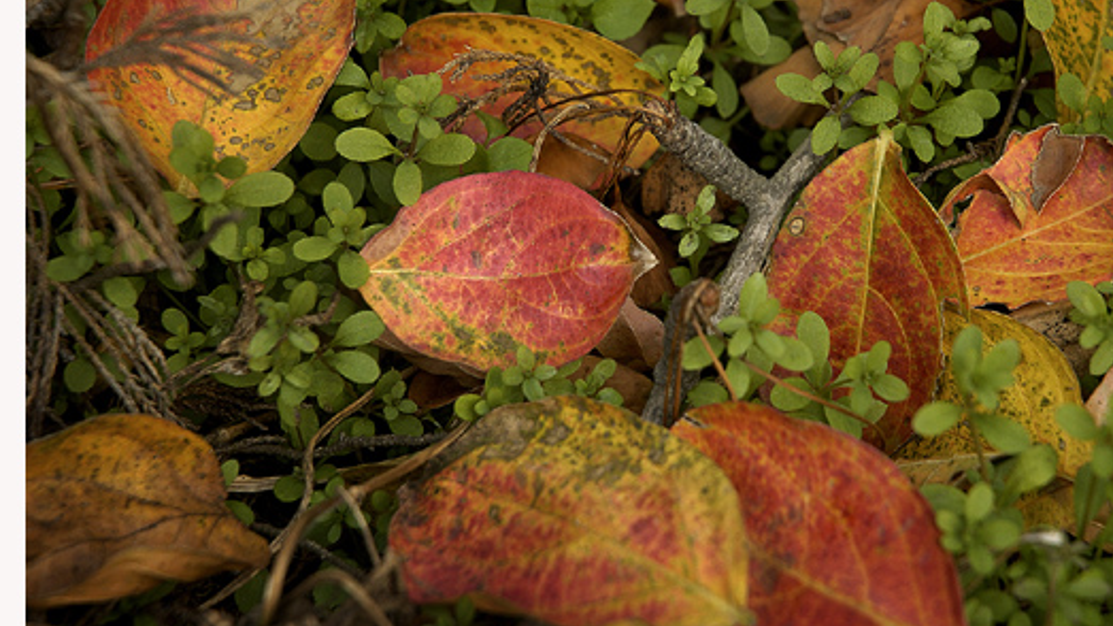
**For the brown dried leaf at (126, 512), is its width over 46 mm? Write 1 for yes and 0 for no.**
0

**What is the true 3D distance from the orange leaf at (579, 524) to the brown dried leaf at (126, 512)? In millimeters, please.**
90 mm

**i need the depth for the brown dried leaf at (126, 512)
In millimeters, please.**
253 mm

